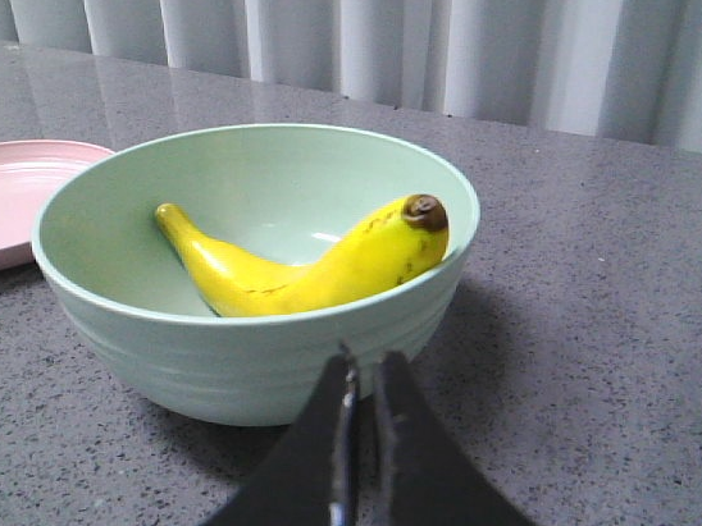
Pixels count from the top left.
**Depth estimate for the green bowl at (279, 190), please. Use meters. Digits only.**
0.376

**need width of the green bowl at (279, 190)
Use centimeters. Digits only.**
15.4

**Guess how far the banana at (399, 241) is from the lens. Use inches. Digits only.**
9.0

